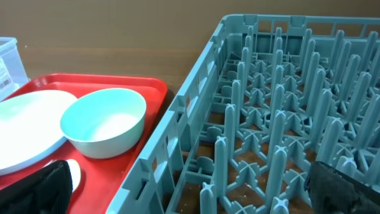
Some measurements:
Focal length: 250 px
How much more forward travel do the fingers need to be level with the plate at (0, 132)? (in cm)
Approximately 25.1cm

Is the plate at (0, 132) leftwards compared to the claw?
Yes

